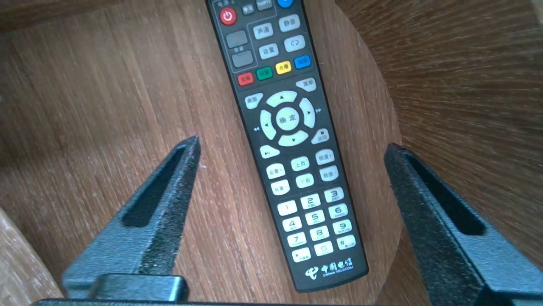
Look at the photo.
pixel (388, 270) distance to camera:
20.4 cm
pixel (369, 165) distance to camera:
18.4 cm
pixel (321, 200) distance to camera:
16.7 cm
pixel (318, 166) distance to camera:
16.3 cm
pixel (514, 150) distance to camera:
9.4 cm
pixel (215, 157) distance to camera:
17.9 cm
